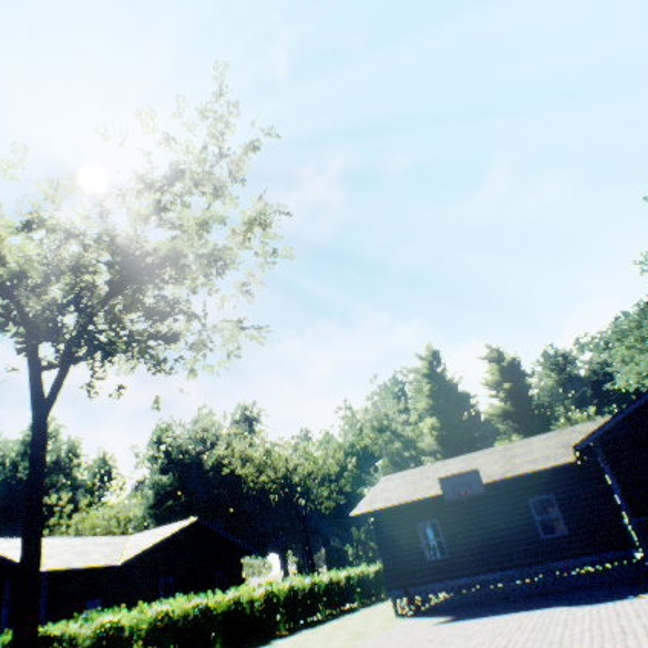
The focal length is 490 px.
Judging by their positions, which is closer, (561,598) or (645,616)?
(645,616)

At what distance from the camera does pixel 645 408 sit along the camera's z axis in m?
16.6

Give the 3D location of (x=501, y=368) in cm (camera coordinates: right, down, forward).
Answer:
(2125, 543, 6091)

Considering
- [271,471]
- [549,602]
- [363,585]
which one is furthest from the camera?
[271,471]

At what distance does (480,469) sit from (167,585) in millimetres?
25095

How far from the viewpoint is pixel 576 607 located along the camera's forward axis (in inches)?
612

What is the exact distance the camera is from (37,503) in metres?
14.4

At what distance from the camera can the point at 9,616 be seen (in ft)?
90.1

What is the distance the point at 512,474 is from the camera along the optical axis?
2107 centimetres

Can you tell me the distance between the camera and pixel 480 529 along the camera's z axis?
2196 centimetres

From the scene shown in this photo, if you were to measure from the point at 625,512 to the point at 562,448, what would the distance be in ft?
22.3

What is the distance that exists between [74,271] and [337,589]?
25.5 metres

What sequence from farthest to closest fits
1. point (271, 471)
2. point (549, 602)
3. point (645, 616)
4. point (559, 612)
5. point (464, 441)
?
point (271, 471) > point (464, 441) > point (549, 602) > point (559, 612) > point (645, 616)

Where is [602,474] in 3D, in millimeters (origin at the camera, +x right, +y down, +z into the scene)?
(11259, 6134, 20764)

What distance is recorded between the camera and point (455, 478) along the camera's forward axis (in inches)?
849

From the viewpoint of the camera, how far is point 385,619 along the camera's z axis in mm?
22347

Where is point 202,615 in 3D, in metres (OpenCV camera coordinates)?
(-5.31, 12.59, 20.97)

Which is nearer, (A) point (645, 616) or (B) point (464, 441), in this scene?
(A) point (645, 616)

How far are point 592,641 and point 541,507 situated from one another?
21.1 meters

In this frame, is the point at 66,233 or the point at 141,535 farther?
the point at 141,535

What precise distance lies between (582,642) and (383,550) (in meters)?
13.5

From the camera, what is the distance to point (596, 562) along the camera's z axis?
19.9m

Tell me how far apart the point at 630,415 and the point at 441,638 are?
9245 mm
